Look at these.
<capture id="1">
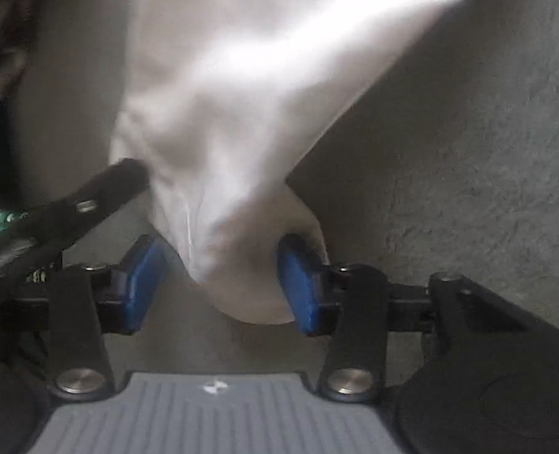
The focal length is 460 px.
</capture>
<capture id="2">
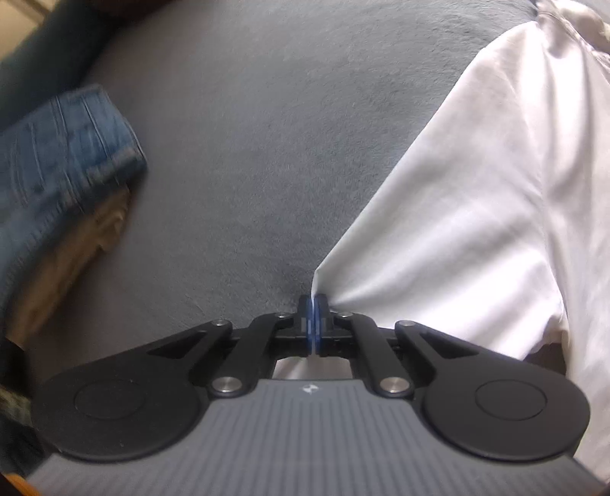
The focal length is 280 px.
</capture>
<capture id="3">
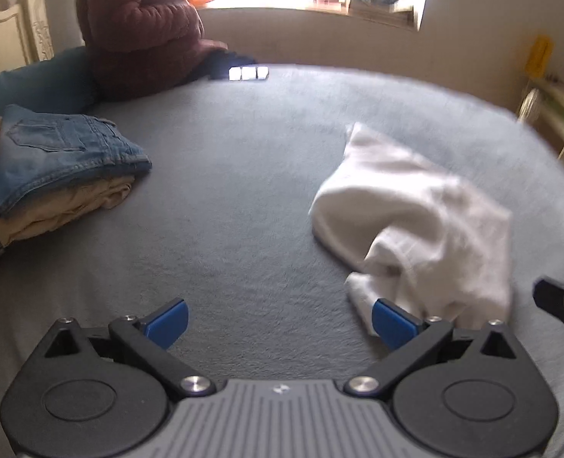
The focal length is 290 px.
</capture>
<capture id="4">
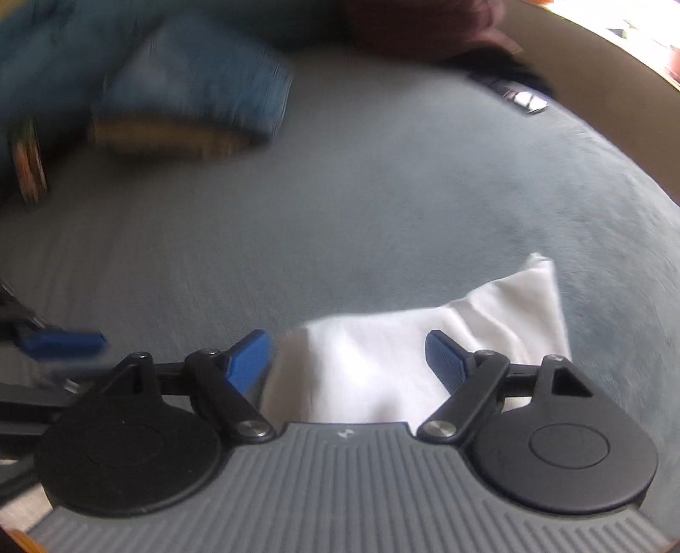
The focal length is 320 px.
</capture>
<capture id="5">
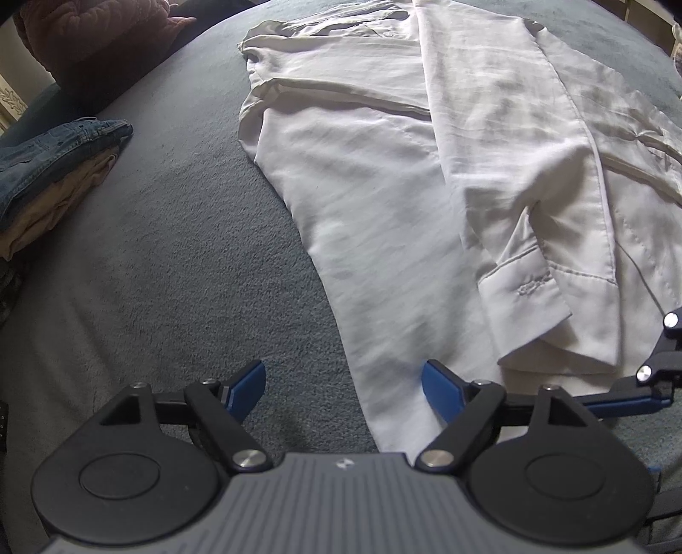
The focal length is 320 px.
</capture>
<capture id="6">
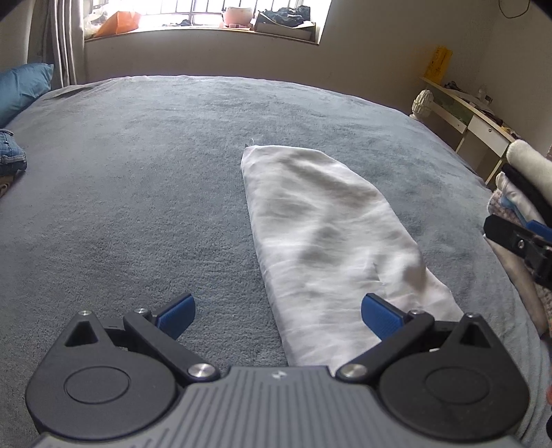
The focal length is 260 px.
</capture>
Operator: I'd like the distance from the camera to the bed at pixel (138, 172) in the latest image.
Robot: 31 centimeters
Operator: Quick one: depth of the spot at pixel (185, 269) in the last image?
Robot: 23 centimeters
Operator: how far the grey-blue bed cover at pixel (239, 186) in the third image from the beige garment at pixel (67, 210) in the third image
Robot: 25 centimeters
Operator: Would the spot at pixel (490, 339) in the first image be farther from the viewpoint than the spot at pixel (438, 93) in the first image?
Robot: no
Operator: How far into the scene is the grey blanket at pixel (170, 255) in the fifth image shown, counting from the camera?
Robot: 22 centimeters
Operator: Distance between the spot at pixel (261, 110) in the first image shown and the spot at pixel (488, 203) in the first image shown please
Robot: 7 centimeters
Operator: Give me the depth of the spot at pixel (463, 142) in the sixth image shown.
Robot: 109 centimeters
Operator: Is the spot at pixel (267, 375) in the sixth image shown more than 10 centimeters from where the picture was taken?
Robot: no
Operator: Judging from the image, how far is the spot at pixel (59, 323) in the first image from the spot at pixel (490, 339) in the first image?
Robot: 8 centimeters
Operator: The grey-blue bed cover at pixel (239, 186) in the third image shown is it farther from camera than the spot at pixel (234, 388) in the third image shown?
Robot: yes
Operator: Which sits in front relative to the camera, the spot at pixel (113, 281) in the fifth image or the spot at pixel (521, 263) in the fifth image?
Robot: the spot at pixel (521, 263) in the fifth image
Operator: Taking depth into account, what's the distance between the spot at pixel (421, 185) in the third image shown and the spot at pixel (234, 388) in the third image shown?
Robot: 29 centimeters
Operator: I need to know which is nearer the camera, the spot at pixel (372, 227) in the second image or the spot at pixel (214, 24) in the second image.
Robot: the spot at pixel (372, 227) in the second image
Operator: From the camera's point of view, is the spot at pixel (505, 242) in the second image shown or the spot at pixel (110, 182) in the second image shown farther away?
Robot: the spot at pixel (110, 182) in the second image shown
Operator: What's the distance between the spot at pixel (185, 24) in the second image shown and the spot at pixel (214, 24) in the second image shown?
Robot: 8 centimeters
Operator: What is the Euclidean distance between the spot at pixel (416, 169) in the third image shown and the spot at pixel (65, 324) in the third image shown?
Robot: 38 centimeters
